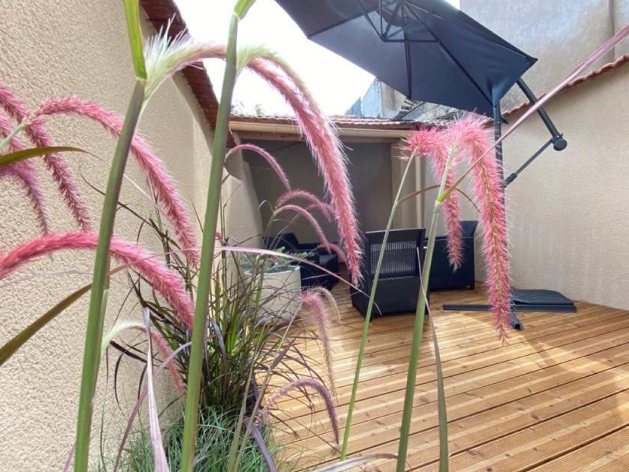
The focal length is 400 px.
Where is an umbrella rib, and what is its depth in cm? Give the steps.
Pixel: (453, 58)
Edges: (411, 11), (492, 102)
Apparent size = sqrt((492 - 411)**2 + (102 - 11)**2) = 122 px
Physical size ~ 85.5 cm
Distance = focal length * physical size / apparent size = 400 * 85.5 / 122 = 280.3 cm
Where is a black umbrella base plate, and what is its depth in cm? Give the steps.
Pixel: (526, 305)
Edges: (443, 309), (572, 302)
Apparent size = sqrt((572 - 443)**2 + (309 - 302)**2) = 129 px
Physical size ~ 103.2 cm
Distance = focal length * physical size / apparent size = 400 * 103.2 / 129 = 320.0 cm
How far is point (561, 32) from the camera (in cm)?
375.8
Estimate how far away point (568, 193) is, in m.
3.38
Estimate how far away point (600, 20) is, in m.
3.48
